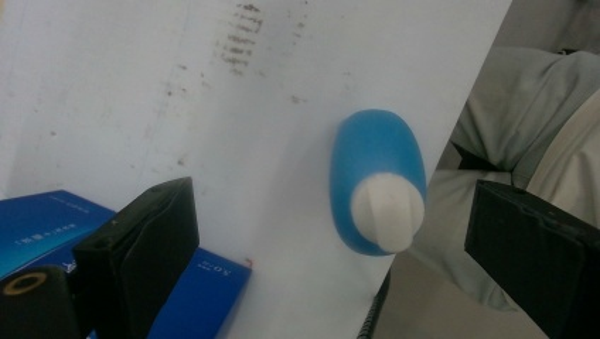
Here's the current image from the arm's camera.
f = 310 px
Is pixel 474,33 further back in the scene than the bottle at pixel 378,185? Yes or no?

Yes.

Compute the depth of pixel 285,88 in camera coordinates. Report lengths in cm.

Approximately 32.3 centimeters.

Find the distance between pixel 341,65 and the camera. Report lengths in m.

Approximately 0.315 meters.

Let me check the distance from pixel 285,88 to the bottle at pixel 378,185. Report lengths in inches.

Approximately 8.3 inches.

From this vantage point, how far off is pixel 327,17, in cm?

Approximately 31.1 centimeters.

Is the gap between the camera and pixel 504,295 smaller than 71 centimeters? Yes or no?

Yes.

